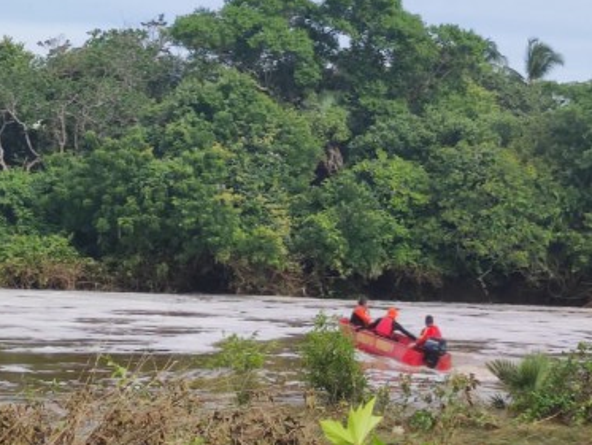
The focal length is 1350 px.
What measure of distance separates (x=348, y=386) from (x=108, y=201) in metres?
27.6

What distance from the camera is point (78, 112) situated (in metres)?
47.8

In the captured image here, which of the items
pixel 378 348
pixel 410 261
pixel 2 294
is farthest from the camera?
pixel 410 261

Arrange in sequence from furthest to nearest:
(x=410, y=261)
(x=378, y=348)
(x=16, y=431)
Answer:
(x=410, y=261), (x=378, y=348), (x=16, y=431)

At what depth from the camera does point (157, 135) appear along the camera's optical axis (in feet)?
144

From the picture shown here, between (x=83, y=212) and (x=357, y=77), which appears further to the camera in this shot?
(x=357, y=77)

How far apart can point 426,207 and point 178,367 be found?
2844 cm

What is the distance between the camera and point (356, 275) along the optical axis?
45.5m

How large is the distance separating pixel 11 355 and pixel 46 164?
25.3m

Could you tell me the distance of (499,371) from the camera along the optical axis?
16272mm

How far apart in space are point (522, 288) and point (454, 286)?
2379mm

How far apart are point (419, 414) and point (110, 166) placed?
29.8 meters

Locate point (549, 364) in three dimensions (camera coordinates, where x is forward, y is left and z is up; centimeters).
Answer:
(1587, -301, -169)

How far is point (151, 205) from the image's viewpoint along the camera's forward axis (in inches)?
1615

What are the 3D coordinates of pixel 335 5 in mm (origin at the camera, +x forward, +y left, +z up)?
(51256, -1512, 8291)

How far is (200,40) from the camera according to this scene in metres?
48.8

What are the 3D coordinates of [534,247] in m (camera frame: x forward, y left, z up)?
(43.45, -7.74, -0.81)

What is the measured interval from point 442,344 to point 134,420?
1438cm

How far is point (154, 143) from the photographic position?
4408 cm

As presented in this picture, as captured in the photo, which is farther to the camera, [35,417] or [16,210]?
[16,210]

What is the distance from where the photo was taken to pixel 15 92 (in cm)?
4693

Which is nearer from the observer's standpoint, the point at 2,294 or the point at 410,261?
the point at 2,294

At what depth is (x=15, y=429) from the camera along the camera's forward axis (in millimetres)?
6588
